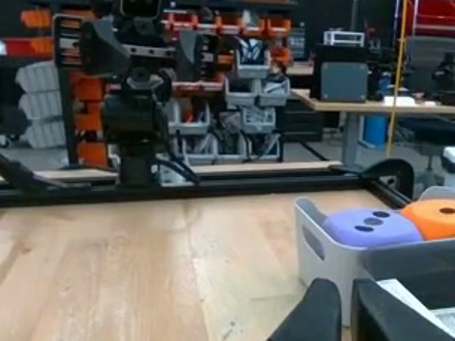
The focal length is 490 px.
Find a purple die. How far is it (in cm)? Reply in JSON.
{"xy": [361, 227], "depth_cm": 43.2}
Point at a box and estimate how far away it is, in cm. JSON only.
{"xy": [334, 262], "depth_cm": 42.4}
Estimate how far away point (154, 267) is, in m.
0.521
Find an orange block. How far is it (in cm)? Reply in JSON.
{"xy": [445, 219], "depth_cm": 45.3}
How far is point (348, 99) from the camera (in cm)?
233.8
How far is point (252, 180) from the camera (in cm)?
76.6
